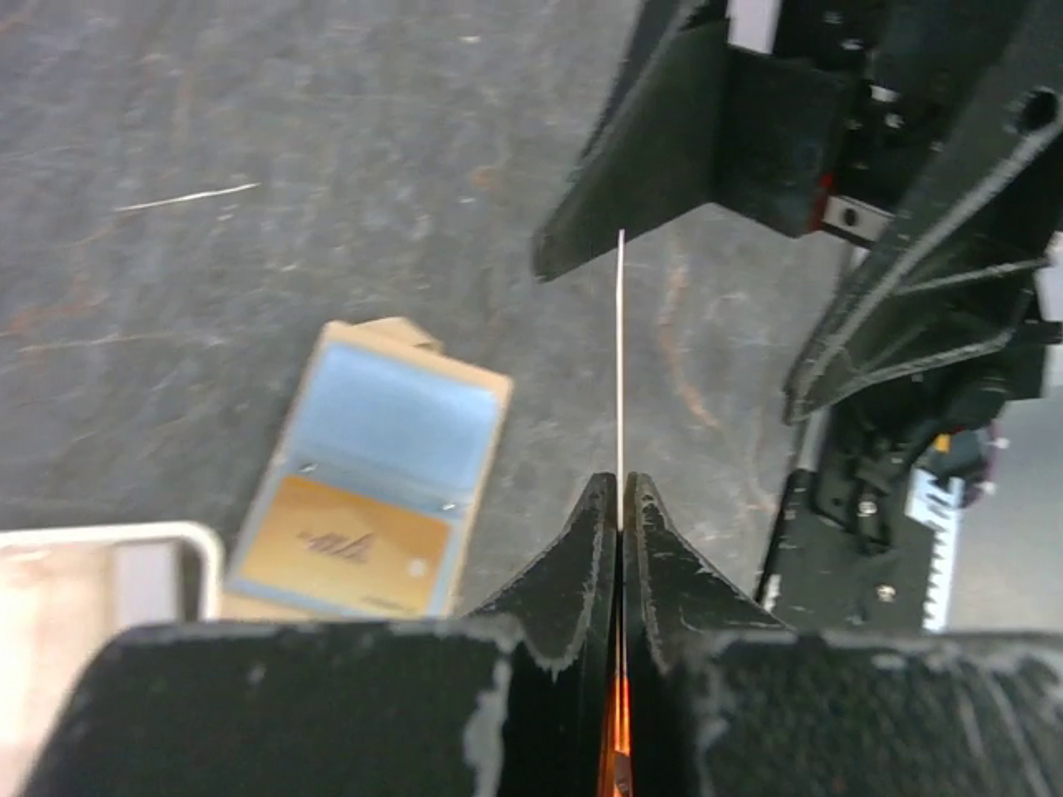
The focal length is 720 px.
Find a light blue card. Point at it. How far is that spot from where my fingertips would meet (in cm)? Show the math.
Where the fingertips would meet: pixel (621, 490), depth ≈ 14.9 cm
Light blue card: pixel (397, 404), depth ≈ 37.7 cm
Ahead = object depth − fingertip depth = 37.7 − 14.9 = 22.8 cm
Right of the fingertips ≈ -12.1 cm
Down from the fingertips ≈ -1.7 cm
Distance = √(ahead² + right² + down²) = √(22.8² + (-12.1)² + (-1.7)²) = 25.9 cm
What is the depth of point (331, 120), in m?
0.446
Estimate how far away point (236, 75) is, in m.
0.434
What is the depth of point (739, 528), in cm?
44.3
